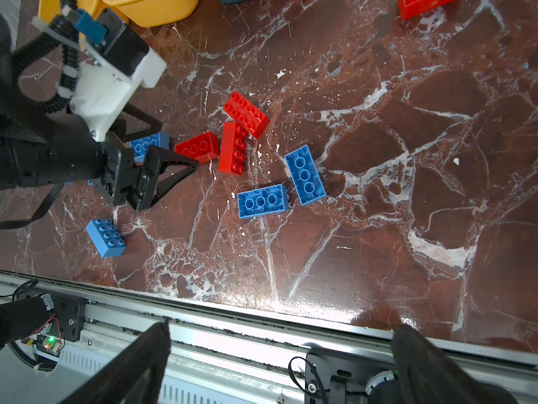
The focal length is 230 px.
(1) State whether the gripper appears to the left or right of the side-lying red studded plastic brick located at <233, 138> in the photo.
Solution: Right.
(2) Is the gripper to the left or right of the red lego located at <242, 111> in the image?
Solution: Right.
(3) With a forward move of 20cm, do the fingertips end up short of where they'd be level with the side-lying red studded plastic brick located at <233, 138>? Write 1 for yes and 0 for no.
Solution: 1
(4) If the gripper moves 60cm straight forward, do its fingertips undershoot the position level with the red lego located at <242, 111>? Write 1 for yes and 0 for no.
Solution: 0
